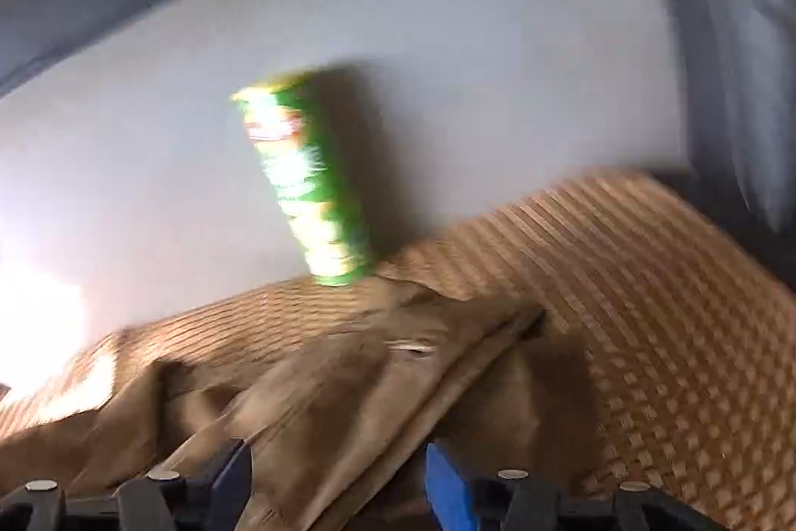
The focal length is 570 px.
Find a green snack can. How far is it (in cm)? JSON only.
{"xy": [284, 117], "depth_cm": 50.3}
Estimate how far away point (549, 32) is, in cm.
50.1
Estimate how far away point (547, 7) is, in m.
0.489
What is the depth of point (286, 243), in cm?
62.3
